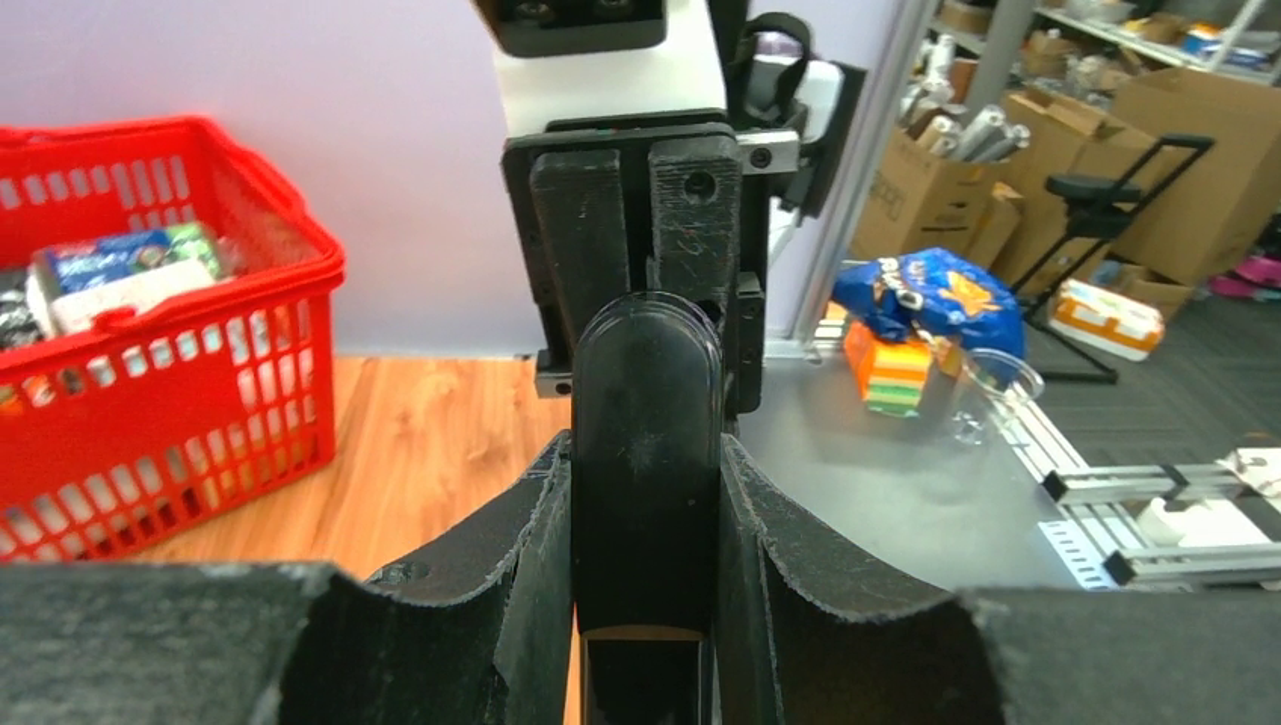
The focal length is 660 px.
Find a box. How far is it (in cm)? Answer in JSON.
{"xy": [1189, 240], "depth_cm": 278.0}
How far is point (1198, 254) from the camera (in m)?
2.772
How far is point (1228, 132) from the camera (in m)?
2.564
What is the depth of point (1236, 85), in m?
2.552
